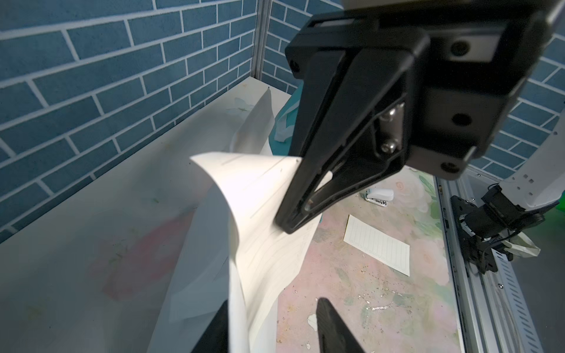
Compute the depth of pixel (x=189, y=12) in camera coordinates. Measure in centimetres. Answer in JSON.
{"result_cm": 42.3}
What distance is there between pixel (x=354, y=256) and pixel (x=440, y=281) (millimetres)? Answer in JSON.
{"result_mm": 189}
